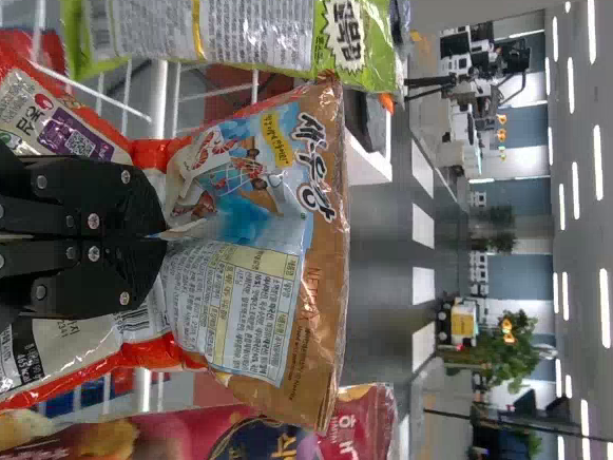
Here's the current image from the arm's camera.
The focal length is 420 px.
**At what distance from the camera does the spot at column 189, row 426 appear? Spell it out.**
Twenty-three centimetres.

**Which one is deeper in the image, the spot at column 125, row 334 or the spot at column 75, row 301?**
The spot at column 125, row 334.

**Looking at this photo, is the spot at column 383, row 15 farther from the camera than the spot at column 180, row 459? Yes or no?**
Yes.

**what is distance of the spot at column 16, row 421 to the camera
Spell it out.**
Twenty-two centimetres.

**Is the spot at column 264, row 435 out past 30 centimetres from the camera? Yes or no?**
No.

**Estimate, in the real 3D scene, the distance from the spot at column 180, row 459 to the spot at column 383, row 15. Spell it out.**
Thirty-one centimetres.

